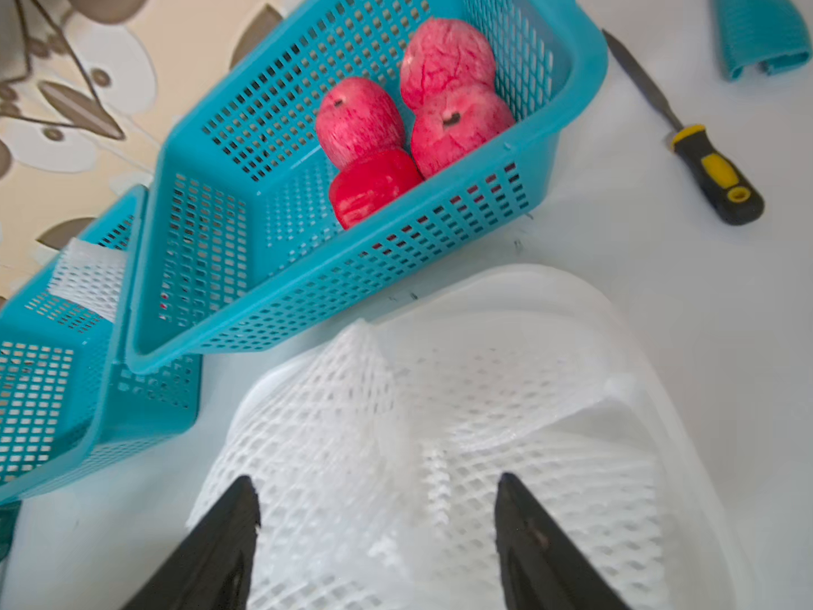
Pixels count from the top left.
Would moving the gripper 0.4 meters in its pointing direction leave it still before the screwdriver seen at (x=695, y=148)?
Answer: nope
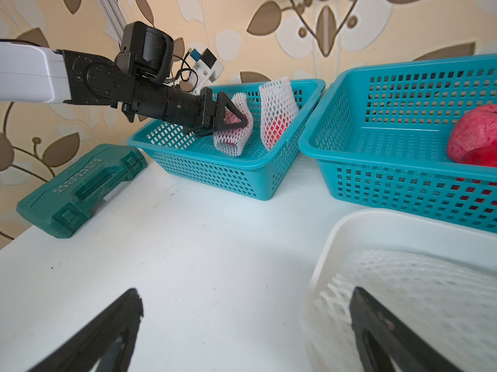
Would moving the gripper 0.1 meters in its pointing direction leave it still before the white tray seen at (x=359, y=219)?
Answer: yep
